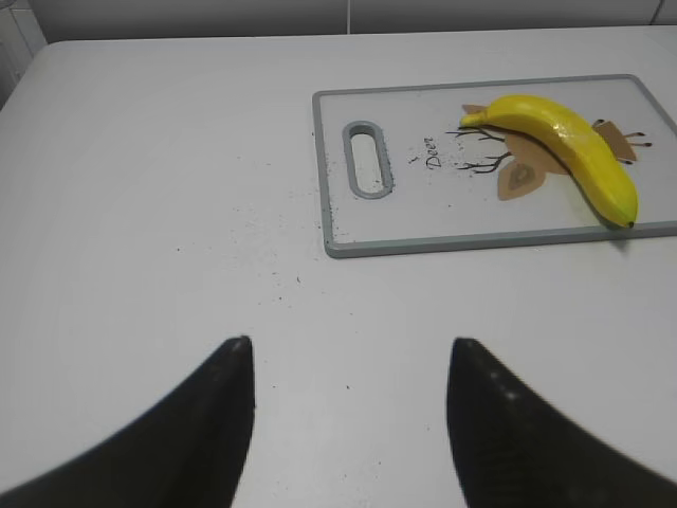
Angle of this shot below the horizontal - 52 degrees
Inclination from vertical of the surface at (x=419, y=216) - 89 degrees
